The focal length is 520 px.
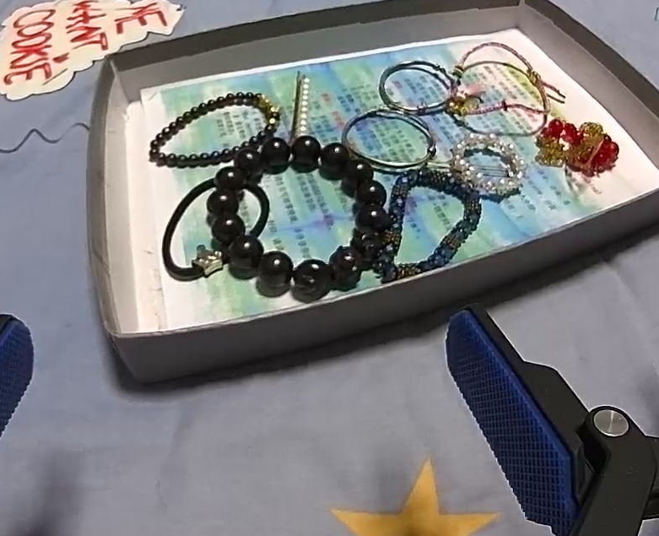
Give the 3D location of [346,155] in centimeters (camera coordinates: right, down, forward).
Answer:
(0.9, -5.3, 24.5)

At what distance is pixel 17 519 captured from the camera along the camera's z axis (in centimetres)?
13.5

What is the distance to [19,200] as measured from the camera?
8.82 inches

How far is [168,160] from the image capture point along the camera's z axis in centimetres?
24.8

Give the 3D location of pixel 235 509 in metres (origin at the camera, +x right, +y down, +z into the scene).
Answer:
(-0.026, 0.078, 0.152)

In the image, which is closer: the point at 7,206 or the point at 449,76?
the point at 7,206

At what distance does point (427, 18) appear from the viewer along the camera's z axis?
31.0cm

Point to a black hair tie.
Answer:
(187,227)

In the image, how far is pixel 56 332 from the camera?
0.609ft

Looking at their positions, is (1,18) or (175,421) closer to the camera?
(175,421)

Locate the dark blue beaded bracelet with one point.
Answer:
[440, 227]

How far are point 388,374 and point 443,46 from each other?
231 mm

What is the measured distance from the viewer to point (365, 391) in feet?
0.59

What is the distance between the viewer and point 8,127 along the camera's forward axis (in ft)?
0.83

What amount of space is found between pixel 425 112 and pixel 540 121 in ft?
0.23

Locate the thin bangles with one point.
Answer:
[390, 138]

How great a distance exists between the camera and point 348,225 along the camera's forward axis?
0.23 meters

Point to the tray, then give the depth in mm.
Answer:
[107, 257], 187 mm

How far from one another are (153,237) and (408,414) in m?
0.13

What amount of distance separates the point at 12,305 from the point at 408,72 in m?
0.26

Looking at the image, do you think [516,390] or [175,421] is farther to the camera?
[175,421]

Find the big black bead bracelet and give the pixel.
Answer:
[301,214]
